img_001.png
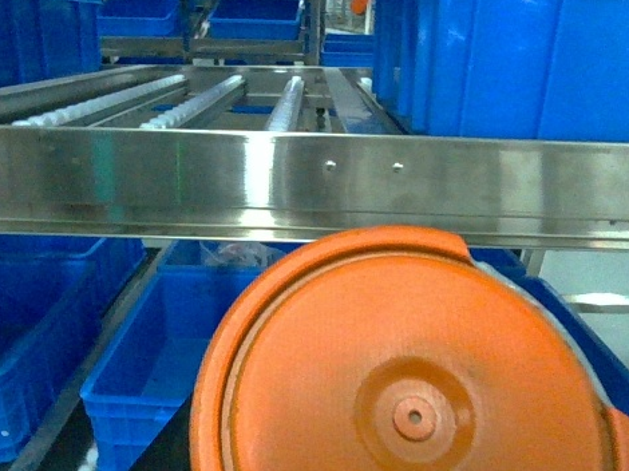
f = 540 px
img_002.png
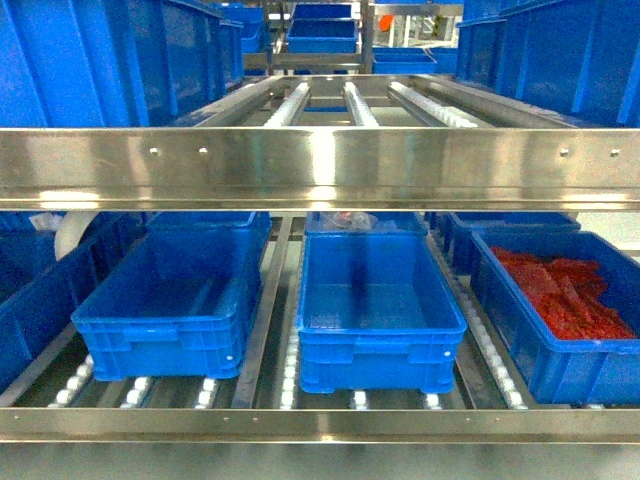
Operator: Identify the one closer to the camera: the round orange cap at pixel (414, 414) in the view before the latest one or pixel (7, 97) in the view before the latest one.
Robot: the round orange cap at pixel (414, 414) in the view before the latest one
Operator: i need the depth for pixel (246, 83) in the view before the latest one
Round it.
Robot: approx. 1.31 m
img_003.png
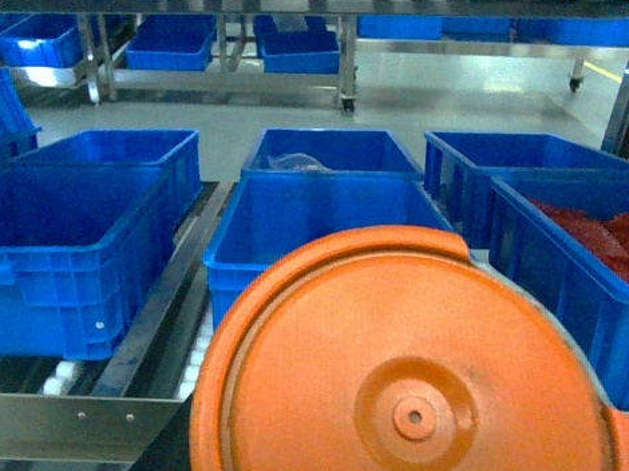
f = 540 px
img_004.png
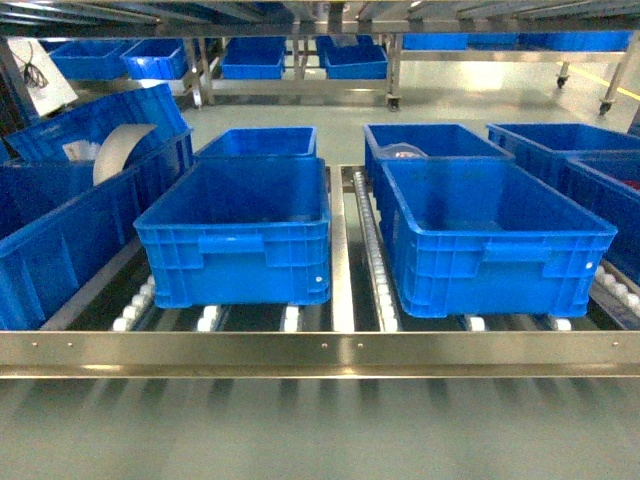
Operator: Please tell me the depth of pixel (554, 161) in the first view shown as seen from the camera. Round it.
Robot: approx. 0.45 m
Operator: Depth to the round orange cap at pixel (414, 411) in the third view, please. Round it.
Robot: approx. 0.07 m
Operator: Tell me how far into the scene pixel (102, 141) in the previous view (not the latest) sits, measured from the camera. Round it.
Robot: approx. 1.42 m
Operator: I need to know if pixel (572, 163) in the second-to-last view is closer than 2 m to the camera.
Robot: yes
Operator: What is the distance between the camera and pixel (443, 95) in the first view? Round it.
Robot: approx. 0.44 m
